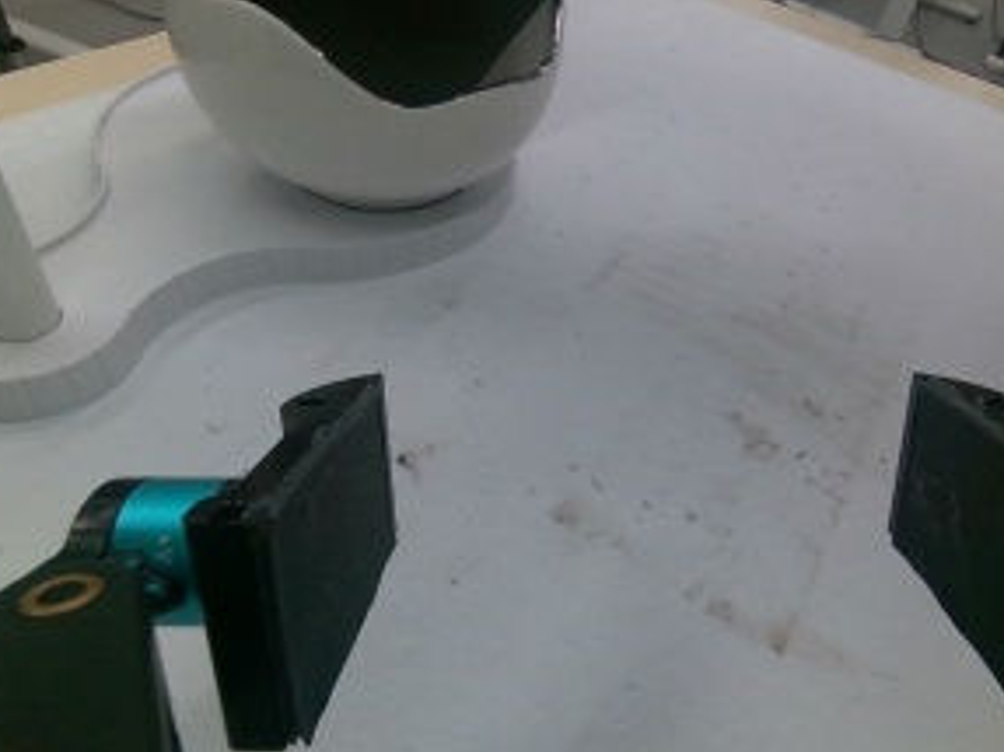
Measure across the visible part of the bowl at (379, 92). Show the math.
True size: about 11.5 cm
Opposite edges: (201, 103), (543, 103)
Apparent size = 543 - 201 = 342 px
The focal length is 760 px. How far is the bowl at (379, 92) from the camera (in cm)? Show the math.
Depth = focal length * true size / apparent size = 760 * 11.5 / 342 = 25.6 cm
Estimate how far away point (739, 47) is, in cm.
51.7
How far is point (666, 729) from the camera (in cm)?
18.7
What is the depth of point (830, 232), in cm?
36.6
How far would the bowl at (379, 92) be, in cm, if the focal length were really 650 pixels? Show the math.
Depth = focal length * true size / apparent size = 650 * 11.5 / 342 = 21.9 cm
